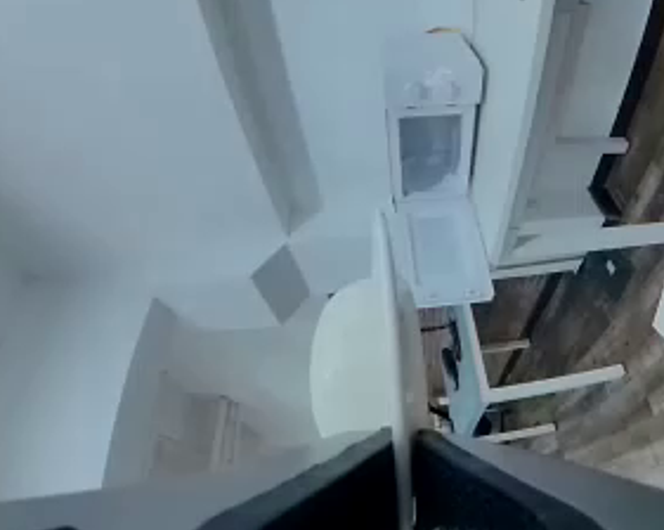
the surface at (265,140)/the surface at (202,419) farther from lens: the surface at (202,419)
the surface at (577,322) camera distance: 1.7 m
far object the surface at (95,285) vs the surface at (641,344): the surface at (95,285)
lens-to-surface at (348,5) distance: 0.9 m
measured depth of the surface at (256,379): 2.9 m
